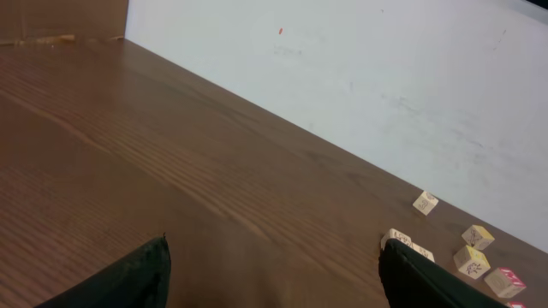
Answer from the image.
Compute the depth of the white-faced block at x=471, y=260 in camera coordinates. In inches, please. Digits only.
15.9
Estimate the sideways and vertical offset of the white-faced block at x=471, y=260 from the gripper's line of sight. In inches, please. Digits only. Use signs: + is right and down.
11.3, 9.7
